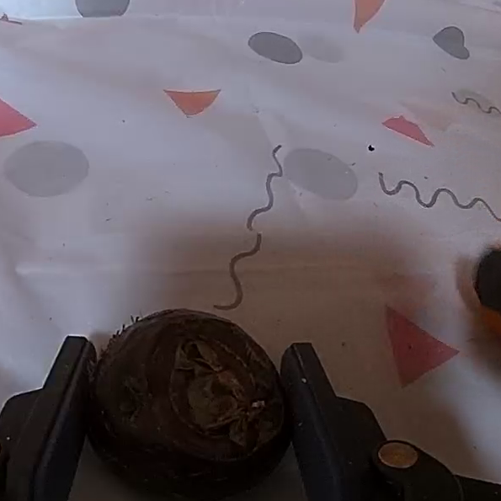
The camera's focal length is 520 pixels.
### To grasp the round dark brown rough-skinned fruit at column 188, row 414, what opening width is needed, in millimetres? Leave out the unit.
41

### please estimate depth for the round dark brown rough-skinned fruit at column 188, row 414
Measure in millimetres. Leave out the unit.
98

